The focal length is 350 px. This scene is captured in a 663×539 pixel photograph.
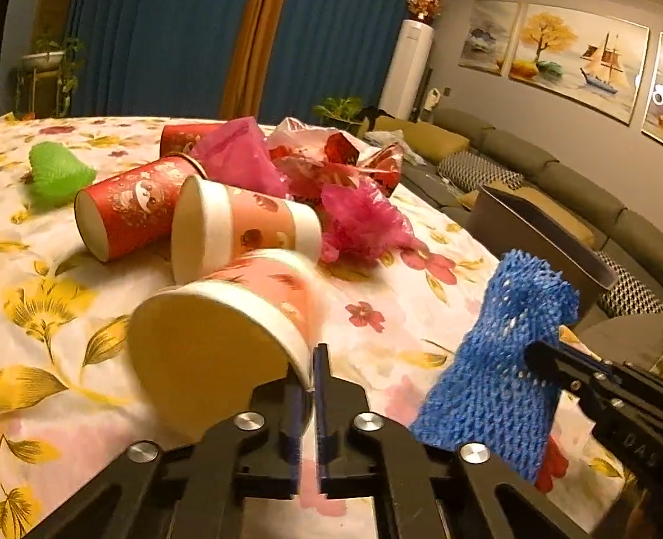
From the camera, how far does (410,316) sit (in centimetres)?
24.0

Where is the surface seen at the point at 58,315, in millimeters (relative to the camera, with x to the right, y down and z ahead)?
(-151, 26, 145)

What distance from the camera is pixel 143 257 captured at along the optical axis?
0.687 feet

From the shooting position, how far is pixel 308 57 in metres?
2.87

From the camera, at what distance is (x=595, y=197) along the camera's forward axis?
1.59m

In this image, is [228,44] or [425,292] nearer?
[425,292]

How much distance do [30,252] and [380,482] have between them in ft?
0.84

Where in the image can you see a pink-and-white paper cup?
[223,329]

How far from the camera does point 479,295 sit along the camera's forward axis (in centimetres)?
29.4

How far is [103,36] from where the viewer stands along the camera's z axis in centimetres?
198.1

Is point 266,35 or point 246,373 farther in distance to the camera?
point 266,35

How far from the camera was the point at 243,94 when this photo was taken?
2.87 m

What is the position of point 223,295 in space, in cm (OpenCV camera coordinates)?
(-3.2, 0.8, 9.8)

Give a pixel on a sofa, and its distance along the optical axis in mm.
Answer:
(565,183), 1776 mm

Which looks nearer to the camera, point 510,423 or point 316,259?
point 510,423

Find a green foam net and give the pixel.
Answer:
(57, 174)

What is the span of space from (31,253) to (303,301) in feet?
0.68

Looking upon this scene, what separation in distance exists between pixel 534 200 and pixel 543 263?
6.344 feet

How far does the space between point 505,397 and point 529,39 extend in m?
3.10

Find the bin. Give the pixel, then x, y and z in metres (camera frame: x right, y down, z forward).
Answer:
[537,234], at (0.241, -0.041, 0.345)

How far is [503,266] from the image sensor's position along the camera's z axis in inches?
8.39
